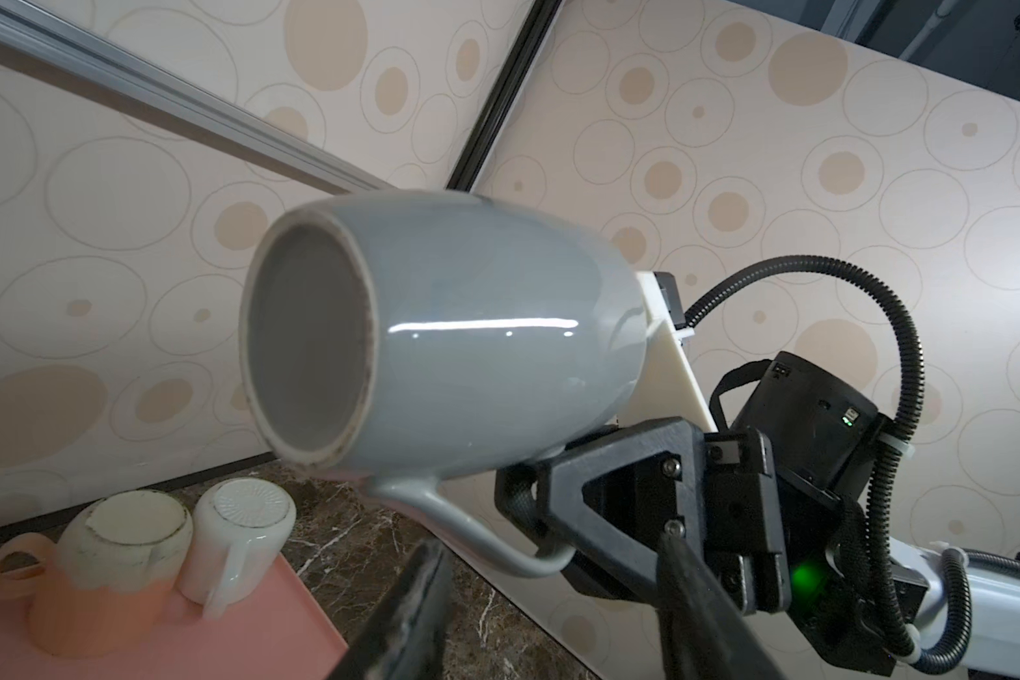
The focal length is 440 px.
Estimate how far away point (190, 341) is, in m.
0.52
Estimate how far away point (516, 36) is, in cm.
75.2
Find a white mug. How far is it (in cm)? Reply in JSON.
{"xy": [246, 511], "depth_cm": 45.2}
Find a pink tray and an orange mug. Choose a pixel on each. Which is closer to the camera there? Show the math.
Pink tray: pixel (263, 654), depth ≈ 42.9 cm
Orange mug: pixel (98, 584), depth ≈ 34.8 cm
Comparison: 34.8 < 42.9
Answer: orange mug
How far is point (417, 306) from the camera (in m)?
0.09
